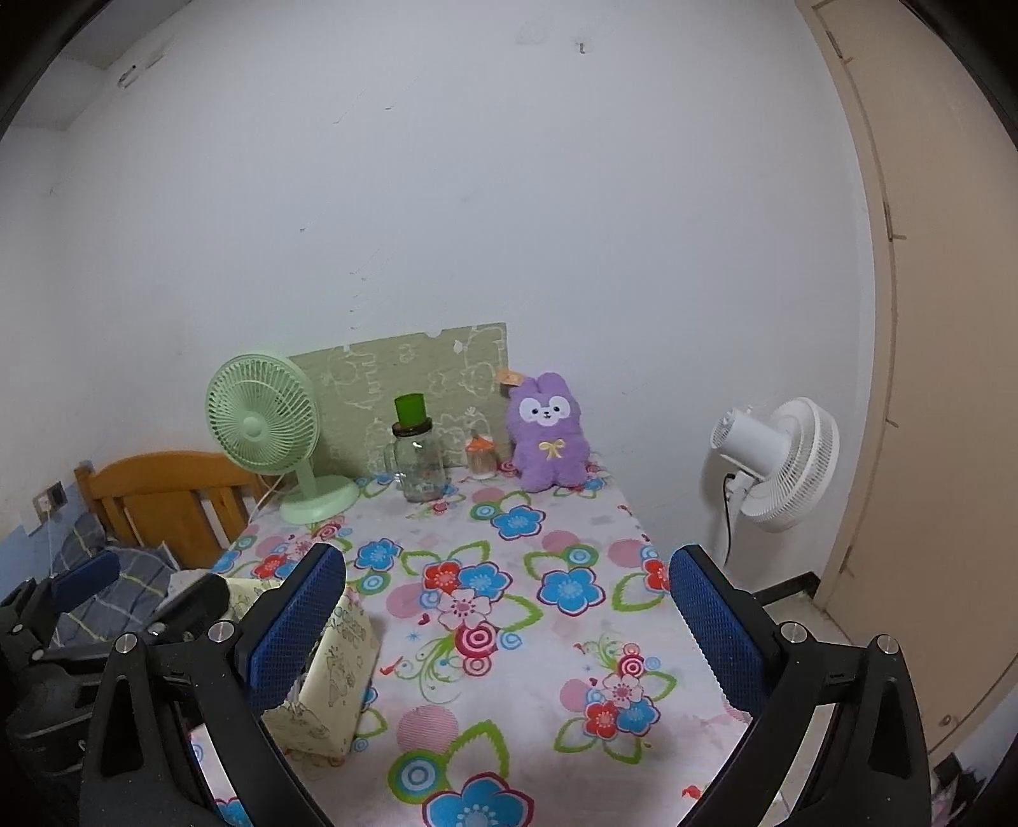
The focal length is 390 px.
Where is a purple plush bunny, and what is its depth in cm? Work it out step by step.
Pixel: (542, 420)
Opposite edges: (513, 438), (579, 426)
Size in the image = √((579 - 513)² + (438 - 426)²) = 67 px
Physical size ≈ 12.0 cm
Depth = focal length × physical size / size in the image = 390 × 12.0 / 67 = 69.9 cm
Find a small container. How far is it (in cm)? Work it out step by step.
Pixel: (411, 457)
Opposite edges: (401, 396), (422, 502)
Size in the image = √((422 - 401)² + (502 - 396)²) = 108 px
Physical size ≈ 18.9 cm
Depth = focal length × physical size / size in the image = 390 × 18.9 / 108 = 68.2 cm
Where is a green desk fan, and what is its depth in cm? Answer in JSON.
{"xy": [259, 400], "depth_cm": 51.5}
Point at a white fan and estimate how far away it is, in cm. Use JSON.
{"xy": [786, 457], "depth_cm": 61.6}
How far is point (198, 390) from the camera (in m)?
0.71
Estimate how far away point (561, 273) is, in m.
0.69
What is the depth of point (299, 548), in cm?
56.0
